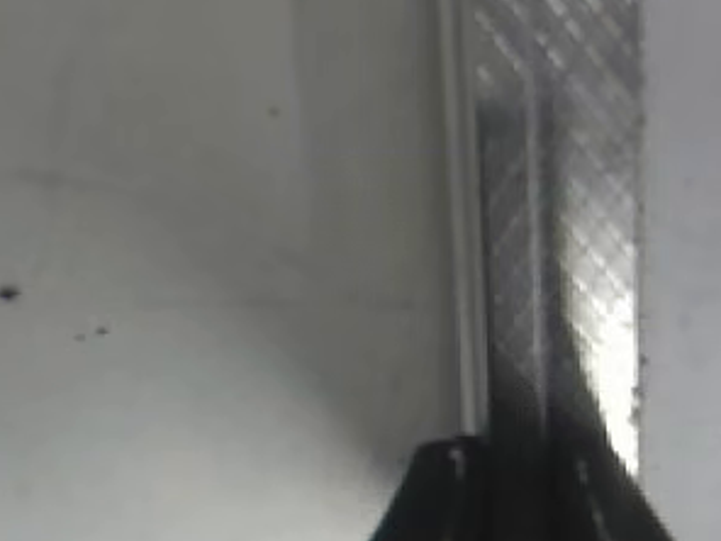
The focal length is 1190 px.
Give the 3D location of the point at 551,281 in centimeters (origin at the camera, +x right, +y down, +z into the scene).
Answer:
(1.8, 0.1, 11.3)

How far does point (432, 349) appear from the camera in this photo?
119 mm

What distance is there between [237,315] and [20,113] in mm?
27

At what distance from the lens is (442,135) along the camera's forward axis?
0.361ft

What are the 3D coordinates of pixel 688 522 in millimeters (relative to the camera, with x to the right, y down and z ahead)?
(35, 27, 128)

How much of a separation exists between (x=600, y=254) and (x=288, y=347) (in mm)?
31

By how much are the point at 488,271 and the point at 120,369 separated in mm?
36

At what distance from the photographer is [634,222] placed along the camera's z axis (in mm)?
112

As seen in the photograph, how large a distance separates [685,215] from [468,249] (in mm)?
22

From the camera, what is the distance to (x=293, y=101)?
0.108 m

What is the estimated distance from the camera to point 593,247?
11.2 centimetres

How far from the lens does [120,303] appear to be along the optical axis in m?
0.114

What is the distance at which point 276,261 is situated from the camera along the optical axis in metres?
0.114

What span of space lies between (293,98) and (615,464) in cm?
4.4

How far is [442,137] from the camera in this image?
11.0 centimetres

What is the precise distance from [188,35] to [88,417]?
39 millimetres

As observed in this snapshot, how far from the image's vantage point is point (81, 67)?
10.5cm

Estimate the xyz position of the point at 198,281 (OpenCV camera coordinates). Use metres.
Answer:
(-0.015, 0.001, 0.114)
